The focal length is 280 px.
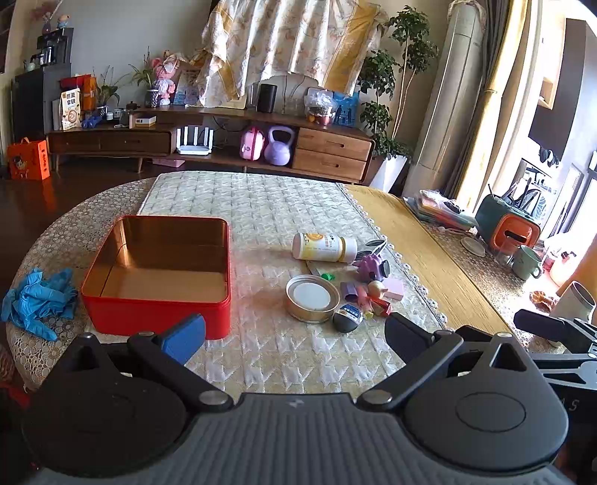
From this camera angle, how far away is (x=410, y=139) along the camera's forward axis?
6.146ft

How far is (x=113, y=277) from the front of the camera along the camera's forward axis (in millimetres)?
345

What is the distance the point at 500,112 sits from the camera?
1.337m

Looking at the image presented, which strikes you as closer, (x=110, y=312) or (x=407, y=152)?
(x=110, y=312)

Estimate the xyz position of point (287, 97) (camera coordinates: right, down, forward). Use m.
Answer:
(-0.055, -1.112, 1.846)

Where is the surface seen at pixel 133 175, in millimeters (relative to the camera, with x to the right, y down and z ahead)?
(-1134, -515, 1682)

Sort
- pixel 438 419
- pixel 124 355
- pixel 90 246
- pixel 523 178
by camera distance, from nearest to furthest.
pixel 438 419 → pixel 124 355 → pixel 90 246 → pixel 523 178

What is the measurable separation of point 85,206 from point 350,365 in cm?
61.1

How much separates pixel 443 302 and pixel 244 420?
1.623 feet

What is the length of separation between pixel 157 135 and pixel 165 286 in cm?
162.8

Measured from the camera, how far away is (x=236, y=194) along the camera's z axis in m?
0.639

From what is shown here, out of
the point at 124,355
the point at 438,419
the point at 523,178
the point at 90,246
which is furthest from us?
the point at 523,178

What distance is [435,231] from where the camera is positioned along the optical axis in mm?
707

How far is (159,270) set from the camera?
1.263 feet

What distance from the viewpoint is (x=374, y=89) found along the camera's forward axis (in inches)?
66.53

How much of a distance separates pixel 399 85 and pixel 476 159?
730 millimetres

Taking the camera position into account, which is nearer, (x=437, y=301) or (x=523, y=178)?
(x=437, y=301)

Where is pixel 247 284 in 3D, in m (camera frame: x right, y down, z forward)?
(-0.070, 0.053, 0.406)

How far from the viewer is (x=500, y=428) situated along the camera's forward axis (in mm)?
39

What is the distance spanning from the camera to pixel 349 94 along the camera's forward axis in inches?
64.71

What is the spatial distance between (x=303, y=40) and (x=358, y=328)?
187.6 centimetres

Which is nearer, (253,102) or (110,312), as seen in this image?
(110,312)

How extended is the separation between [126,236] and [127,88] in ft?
6.524
